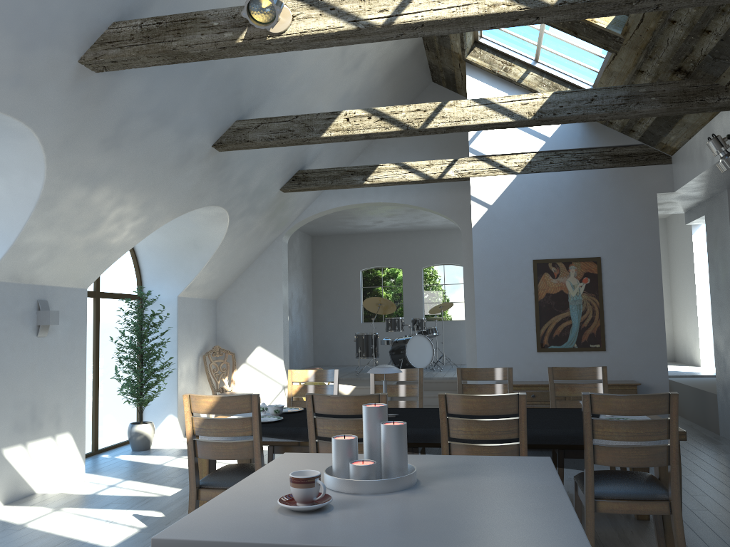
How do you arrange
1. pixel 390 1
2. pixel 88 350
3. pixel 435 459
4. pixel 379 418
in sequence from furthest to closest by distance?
pixel 88 350 > pixel 390 1 > pixel 435 459 > pixel 379 418

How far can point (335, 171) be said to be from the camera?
7.77 m

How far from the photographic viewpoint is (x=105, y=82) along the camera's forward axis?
4.33 metres

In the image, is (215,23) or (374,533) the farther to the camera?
(215,23)

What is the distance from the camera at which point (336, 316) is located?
46.6ft

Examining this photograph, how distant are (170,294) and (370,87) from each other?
3.64 m

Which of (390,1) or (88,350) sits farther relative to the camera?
(88,350)

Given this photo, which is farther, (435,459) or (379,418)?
(435,459)

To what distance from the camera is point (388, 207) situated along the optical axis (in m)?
11.1

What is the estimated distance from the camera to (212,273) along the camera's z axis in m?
8.39

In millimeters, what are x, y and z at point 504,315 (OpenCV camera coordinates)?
(1595, 477, 7233)

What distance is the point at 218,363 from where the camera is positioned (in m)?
9.20

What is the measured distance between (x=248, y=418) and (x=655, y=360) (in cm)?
503

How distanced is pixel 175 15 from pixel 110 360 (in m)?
4.86

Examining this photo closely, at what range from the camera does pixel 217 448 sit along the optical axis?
366 centimetres

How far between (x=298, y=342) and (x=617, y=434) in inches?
405

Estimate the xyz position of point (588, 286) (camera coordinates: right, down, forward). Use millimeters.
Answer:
(2502, 148, 7077)

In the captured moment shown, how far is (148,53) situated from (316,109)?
10.4ft

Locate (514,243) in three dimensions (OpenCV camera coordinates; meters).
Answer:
(1.72, -0.35, 7.27)

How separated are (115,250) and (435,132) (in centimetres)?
326

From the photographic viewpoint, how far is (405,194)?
29.1ft

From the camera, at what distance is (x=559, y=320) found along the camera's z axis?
23.3ft

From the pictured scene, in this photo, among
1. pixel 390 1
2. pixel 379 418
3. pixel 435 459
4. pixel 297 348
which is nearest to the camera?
pixel 379 418
